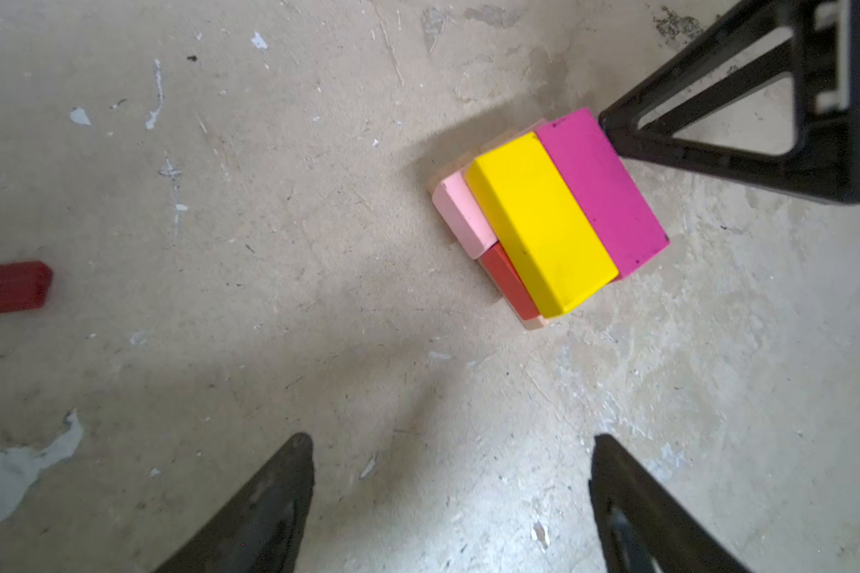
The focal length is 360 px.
1. Estimate the actual length of the yellow brick @ (564, 265).
A: 57 mm
B: 117 mm
A
2. Estimate the actual length of the pink brick @ (603, 189).
A: 60 mm
B: 110 mm
A
3. How far is the yellow brick @ (564, 265) to the pink brick @ (603, 189)?
A: 70 mm
B: 35 mm
B
